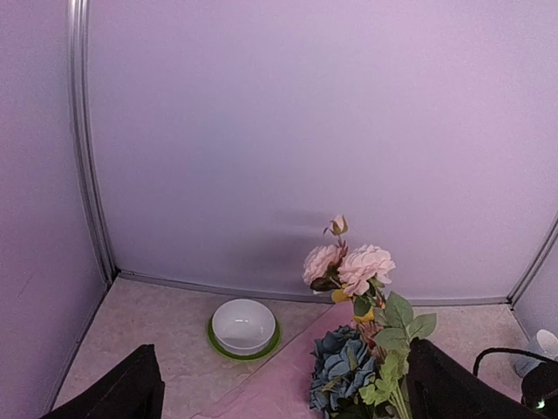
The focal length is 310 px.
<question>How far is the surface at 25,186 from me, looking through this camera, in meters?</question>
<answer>0.377 m</answer>
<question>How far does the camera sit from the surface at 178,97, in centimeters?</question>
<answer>48.9 cm</answer>
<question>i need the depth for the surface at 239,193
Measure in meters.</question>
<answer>0.587 m</answer>
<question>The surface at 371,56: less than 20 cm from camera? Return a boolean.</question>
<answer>false</answer>
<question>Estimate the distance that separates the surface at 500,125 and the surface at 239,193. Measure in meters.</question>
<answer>0.557 m</answer>
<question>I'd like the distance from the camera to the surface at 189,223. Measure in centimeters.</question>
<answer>62.2 cm</answer>
